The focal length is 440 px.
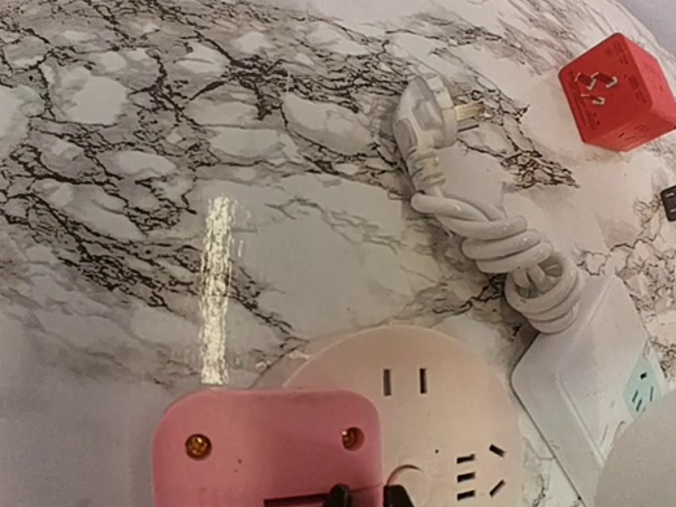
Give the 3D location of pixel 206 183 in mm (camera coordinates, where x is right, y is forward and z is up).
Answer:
(-45, 146, 24)

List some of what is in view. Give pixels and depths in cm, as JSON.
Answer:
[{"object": "pink socket block", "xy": [252, 475], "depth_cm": 8.5}, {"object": "marble-patterned table", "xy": [96, 151], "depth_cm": 13.2}, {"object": "round socket disc", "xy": [460, 403], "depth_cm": 13.0}, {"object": "spare white lead", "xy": [485, 234], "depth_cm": 16.3}, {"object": "red cube socket", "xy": [619, 91], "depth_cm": 22.5}]

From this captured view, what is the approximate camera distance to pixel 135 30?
0.148 m

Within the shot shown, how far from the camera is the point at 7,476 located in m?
0.094

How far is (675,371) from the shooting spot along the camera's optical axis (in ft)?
0.824

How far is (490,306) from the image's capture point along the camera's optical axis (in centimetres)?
18.4

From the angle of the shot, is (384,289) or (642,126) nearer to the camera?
(384,289)

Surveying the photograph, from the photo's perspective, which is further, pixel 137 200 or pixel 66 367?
pixel 137 200

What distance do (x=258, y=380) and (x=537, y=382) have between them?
4.40 inches

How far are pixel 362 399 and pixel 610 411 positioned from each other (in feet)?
0.444

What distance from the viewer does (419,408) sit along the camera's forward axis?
123mm

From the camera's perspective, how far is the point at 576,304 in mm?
171

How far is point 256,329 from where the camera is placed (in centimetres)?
14.0

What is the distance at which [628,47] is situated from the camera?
21.3 centimetres

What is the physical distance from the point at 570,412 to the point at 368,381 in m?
0.096

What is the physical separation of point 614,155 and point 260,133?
26.2 centimetres

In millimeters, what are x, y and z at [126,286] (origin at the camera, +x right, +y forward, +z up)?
(-66, 126, -10)

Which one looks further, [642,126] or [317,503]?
[642,126]
